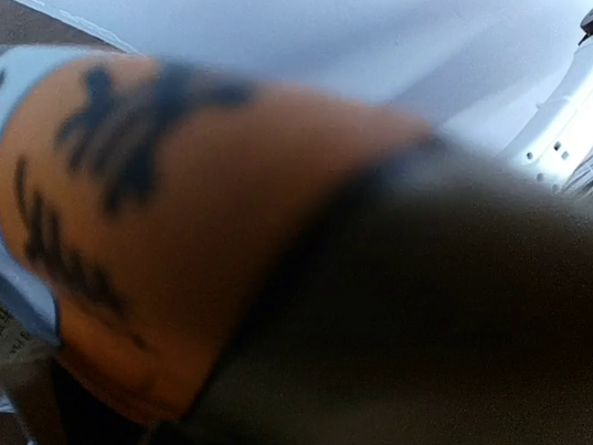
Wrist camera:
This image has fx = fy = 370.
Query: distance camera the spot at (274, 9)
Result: The distance between the lens and the spot at (274, 9) is 38.9 cm.
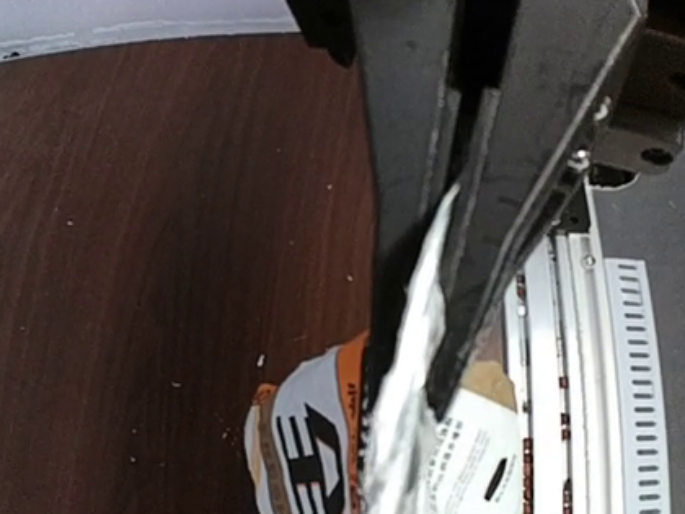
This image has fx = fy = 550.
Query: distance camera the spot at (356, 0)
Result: The distance between the lens and the spot at (356, 0) is 8.8 cm.
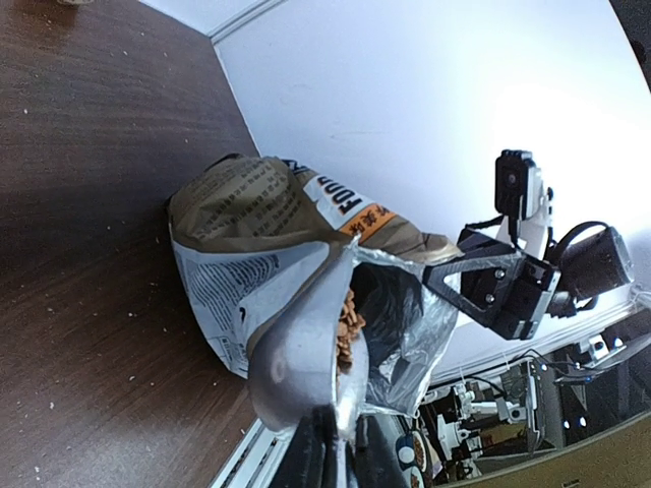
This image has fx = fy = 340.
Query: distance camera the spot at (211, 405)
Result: The distance between the lens and the spot at (211, 405) is 33.5 cm.
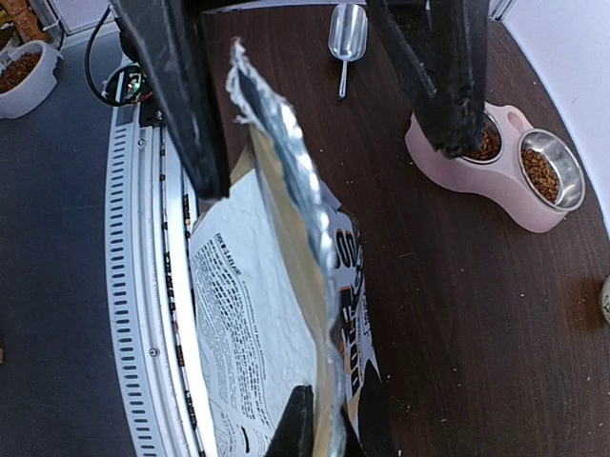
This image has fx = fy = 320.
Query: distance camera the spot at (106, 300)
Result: The distance between the lens and the spot at (106, 300) is 33.3 cm.
